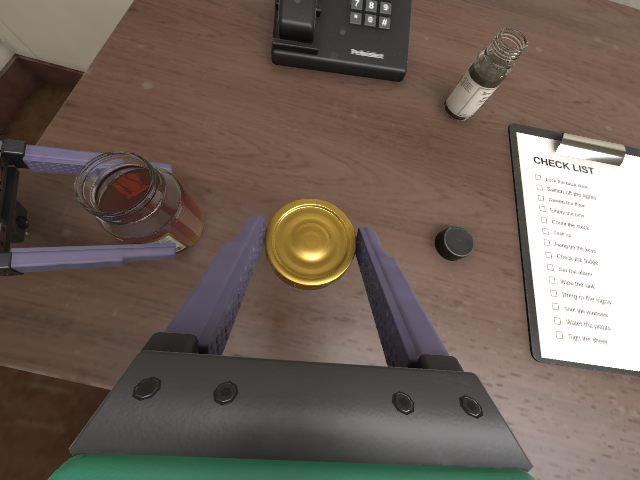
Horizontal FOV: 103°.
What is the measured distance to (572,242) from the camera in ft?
1.058

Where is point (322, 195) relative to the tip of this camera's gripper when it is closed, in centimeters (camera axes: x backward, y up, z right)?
(-14.0, 4.9, 0.9)

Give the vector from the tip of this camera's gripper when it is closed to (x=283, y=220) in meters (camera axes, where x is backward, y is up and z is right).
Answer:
(0.006, 0.008, -0.017)

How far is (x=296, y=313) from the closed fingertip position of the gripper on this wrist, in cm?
12.9

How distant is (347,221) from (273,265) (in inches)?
2.14

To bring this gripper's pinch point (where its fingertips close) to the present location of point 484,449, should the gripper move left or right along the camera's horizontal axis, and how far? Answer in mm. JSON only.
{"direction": "right", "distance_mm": 37}

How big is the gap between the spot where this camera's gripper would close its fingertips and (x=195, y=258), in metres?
0.165

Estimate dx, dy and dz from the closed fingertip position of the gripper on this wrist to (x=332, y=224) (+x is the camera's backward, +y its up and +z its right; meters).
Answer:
(0.004, 0.006, 0.014)

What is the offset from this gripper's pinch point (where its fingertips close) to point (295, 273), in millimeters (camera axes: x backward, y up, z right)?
(15, -24, -9)

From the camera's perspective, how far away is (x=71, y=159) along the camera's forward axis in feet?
0.693

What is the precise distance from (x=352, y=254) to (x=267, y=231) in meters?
0.054

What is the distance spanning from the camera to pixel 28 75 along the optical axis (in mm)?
1076

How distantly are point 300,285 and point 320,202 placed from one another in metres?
0.055

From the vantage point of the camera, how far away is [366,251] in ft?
0.460

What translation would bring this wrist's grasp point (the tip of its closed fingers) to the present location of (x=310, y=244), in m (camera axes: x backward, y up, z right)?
(0.010, -0.007, 0.000)

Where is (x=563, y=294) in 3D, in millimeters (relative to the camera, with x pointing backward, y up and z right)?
(-301, -64, 286)

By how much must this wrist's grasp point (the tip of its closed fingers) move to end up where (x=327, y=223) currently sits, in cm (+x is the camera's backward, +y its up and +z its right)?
(0.4, 0.6, 1.0)

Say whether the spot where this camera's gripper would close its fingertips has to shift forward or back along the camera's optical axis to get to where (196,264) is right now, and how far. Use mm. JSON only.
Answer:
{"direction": "forward", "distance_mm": 101}

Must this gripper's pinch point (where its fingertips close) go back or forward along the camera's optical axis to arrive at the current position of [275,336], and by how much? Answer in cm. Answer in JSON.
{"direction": "forward", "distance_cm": 9.0}

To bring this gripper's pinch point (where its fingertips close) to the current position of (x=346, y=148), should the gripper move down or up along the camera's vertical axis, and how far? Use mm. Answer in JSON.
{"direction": "up", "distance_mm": 114}
